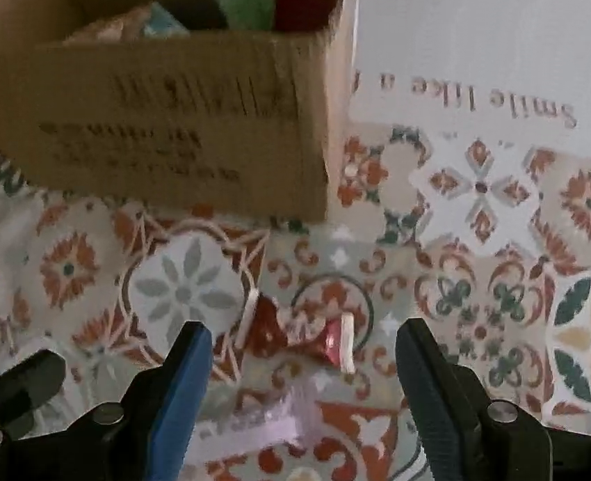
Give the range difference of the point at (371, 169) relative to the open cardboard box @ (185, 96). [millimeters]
119 mm.

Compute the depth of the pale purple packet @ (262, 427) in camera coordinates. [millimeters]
211 mm.

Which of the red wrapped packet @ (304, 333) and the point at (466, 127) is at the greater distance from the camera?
The point at (466, 127).

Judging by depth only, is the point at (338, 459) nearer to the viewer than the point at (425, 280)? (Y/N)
Y.

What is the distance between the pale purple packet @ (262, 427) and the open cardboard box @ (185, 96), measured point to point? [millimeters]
166 mm.

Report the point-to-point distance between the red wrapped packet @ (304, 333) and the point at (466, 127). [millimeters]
190 mm.

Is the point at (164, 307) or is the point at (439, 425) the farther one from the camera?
The point at (164, 307).

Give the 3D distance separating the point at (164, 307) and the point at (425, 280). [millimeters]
162 mm.

